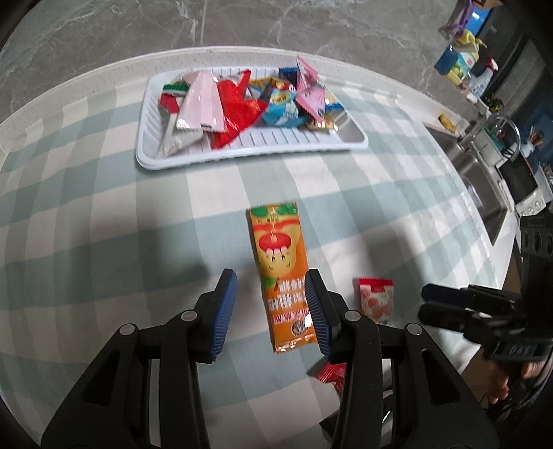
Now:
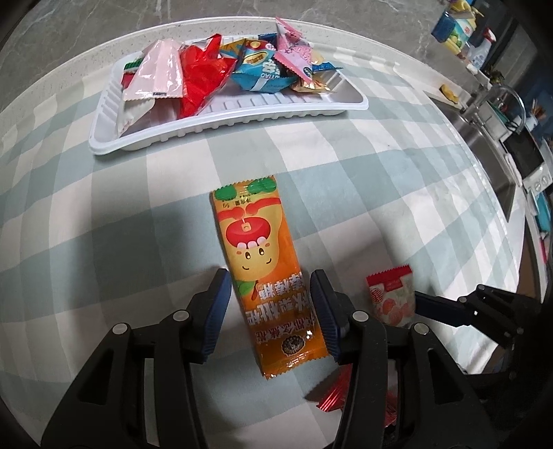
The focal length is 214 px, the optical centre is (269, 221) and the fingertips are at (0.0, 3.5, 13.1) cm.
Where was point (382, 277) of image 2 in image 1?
[369, 281]
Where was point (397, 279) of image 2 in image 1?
[381, 286]
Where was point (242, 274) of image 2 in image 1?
[268, 272]
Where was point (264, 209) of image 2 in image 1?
[287, 227]
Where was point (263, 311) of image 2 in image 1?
[281, 300]
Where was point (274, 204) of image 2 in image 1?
[295, 224]
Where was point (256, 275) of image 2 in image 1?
[278, 273]
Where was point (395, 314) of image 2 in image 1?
[377, 310]
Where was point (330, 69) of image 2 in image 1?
[339, 108]
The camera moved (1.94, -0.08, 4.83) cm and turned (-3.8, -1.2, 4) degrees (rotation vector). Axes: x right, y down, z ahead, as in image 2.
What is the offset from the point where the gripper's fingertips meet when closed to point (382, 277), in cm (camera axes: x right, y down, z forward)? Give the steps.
In image 1: (369, 281)
Lens distortion: too large to triangulate
Estimated depth ≈ 13.6 cm
Right of the camera ≈ 8.1 cm
Down from the camera ≈ 4.0 cm
Offset = (right, down, depth) - fingertips = (8.1, 4.0, 13.6) - (0.0, 3.5, 13.1) = (8.1, 0.5, 0.5) cm
If I closed now, would that point be between the fingertips? no
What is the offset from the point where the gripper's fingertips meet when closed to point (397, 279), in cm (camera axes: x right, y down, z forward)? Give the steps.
In image 1: (381, 286)
Lens distortion: large, but it has little effect on this depth
Corrected for the turn = (381, 286) rotated by (3.8, 1.2, -4) degrees = (389, 263)
Shift in y = 263 - 279 = -16 px
Pixels from centre = 263 - 221 = 42 px
Depth = (focal length · move down - pixels from centre · move ahead) / shift = (214 · (-0.08) - 42 · 4.83) / (-16) = (-17.12 - 202.86) / (-16) = -219.98 / (-16) = 13.7 cm
Right of the camera ≈ 9.7 cm
Down from the camera ≈ 4.4 cm
Offset = (right, down, depth) - fingertips = (9.7, 4.4, 13.7) - (0.0, 3.5, 13.1) = (9.7, 0.9, 0.6) cm
If I closed now, would that point be between the fingertips? no
